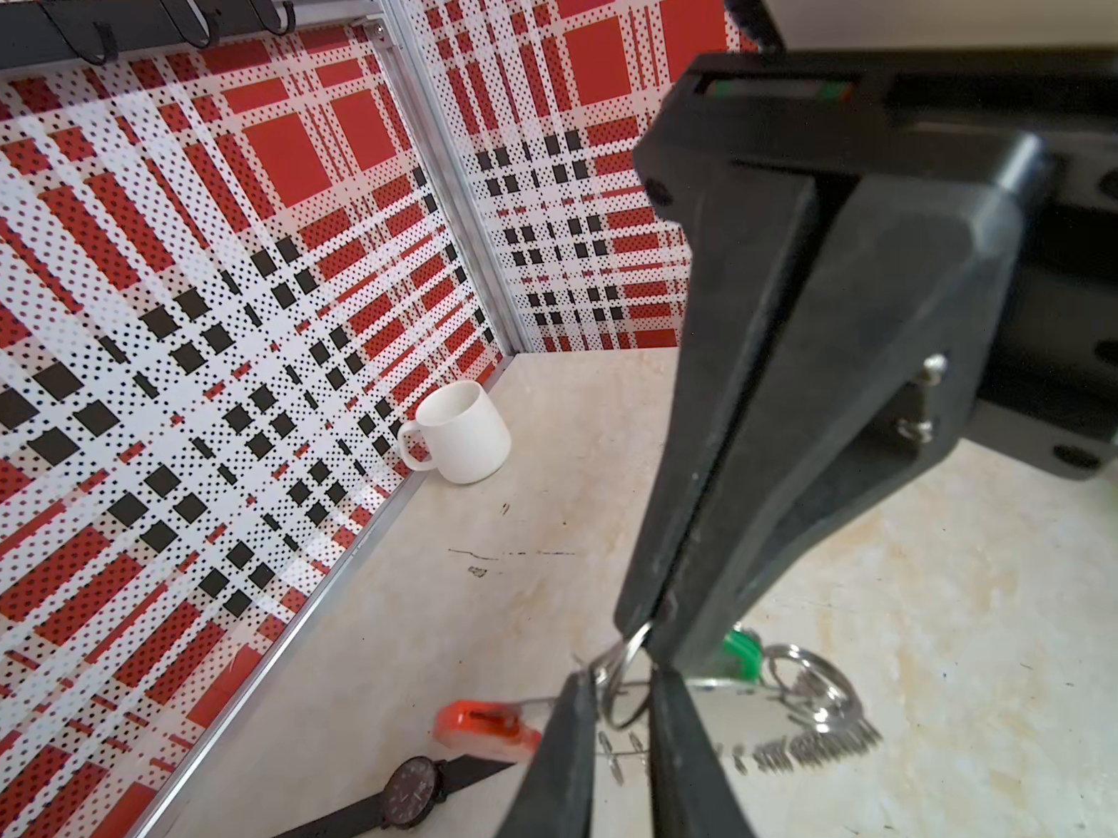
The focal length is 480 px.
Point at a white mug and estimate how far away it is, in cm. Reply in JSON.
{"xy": [460, 426], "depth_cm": 53.9}
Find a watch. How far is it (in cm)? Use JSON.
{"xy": [422, 782], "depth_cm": 34.4}
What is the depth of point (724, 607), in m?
0.085
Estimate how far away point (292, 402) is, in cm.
52.7
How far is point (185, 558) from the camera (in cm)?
44.0
